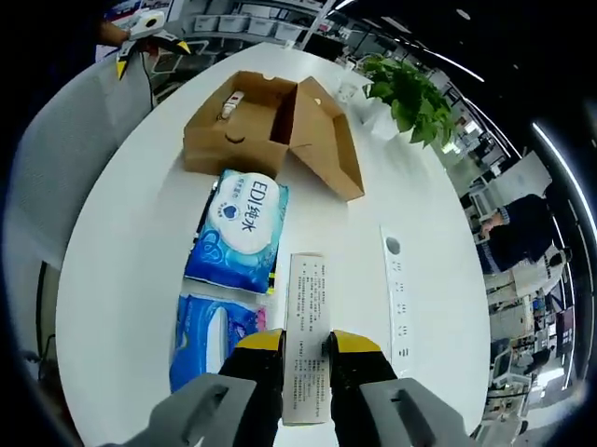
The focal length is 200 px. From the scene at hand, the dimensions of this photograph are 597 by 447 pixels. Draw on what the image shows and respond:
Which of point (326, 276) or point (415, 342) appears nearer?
point (326, 276)

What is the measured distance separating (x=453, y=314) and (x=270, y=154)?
21.86 inches

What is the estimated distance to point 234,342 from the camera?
157 millimetres

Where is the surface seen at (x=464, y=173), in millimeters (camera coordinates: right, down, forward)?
(3951, -1694, 3649)

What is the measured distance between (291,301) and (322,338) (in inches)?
1.17

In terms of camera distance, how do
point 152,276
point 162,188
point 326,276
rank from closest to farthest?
point 326,276 < point 152,276 < point 162,188

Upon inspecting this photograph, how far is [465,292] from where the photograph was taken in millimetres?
454

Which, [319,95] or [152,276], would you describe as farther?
[319,95]

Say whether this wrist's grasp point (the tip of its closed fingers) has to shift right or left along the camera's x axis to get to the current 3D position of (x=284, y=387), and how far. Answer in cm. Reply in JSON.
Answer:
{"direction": "left", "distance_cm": 2.5}

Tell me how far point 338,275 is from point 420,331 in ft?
0.728

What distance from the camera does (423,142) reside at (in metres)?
0.867

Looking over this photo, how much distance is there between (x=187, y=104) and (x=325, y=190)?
404mm

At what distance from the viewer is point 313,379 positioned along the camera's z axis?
0.313ft

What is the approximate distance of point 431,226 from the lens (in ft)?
1.600

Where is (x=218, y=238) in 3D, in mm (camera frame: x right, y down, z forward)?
(-91, -1, 185)

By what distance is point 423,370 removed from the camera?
0.935ft

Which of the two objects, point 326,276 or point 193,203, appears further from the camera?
point 193,203

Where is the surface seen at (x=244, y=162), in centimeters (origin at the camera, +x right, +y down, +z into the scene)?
(-9.3, -11.3, 26.0)

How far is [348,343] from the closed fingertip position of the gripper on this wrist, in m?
0.037

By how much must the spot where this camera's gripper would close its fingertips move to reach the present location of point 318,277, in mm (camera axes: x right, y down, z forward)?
(-5, -30, 0)

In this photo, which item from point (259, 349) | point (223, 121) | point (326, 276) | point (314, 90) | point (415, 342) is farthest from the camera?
point (314, 90)

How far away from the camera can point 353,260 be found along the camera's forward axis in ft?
1.057

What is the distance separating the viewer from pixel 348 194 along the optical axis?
1.084ft

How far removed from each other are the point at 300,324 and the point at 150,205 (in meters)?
0.273

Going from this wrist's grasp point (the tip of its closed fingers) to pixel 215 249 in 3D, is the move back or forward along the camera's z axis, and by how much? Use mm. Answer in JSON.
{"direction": "forward", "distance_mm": 55}

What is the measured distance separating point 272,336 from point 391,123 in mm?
676

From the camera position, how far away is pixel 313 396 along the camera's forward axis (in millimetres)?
91
